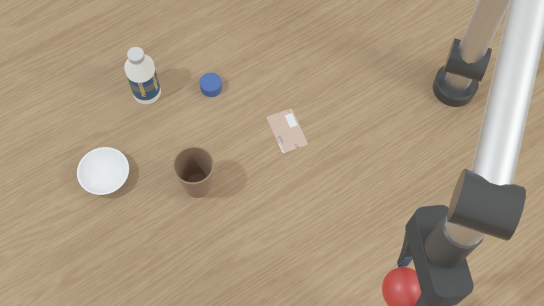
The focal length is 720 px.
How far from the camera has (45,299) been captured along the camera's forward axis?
4.131 ft

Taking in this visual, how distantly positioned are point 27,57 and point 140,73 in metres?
0.296

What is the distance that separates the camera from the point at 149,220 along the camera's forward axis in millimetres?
1322

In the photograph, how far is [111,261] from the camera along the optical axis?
128.8 centimetres

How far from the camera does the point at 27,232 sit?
51.59 inches

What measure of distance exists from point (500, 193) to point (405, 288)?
0.328 metres

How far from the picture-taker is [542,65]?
1470 millimetres

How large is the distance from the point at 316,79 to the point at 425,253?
0.582 metres

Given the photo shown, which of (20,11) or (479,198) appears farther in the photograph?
(20,11)

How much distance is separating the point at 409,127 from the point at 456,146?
9.8 centimetres

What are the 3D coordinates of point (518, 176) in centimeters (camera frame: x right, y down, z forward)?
(46.9, 4.6, 136.5)

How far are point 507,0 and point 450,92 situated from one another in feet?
0.878

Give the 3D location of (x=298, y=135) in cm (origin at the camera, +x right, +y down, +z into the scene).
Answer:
(5.2, -3.5, 139.7)

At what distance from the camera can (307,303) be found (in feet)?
4.132

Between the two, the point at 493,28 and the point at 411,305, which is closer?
the point at 411,305

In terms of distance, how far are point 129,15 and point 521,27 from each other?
90.1 centimetres

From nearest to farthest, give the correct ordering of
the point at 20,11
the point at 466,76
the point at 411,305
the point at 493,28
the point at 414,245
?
the point at 414,245 < the point at 411,305 < the point at 493,28 < the point at 466,76 < the point at 20,11

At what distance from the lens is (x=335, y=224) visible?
1.321 m

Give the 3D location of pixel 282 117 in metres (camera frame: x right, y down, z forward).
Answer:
(0.021, -0.070, 1.413)

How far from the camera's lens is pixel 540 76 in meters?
1.459

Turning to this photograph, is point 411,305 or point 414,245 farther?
point 411,305

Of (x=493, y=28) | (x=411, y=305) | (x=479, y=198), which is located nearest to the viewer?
(x=479, y=198)

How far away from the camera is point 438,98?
4.682 ft
